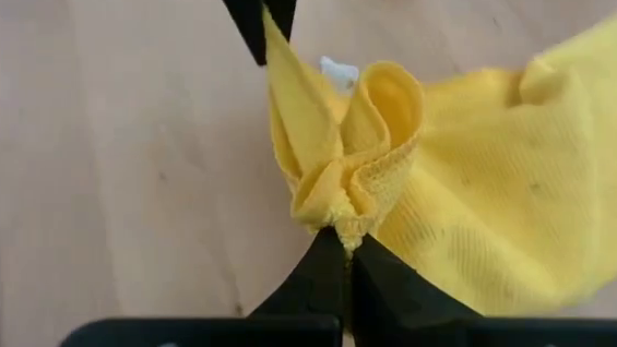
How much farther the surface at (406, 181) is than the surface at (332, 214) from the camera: 36 millimetres.
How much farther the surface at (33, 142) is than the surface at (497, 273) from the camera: 41 millimetres.
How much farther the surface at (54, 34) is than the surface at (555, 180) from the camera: 46 millimetres.
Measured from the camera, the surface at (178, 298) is 149 millimetres away.
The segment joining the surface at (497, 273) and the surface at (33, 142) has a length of 213 millimetres.
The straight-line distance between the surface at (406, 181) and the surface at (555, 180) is 69 millimetres.
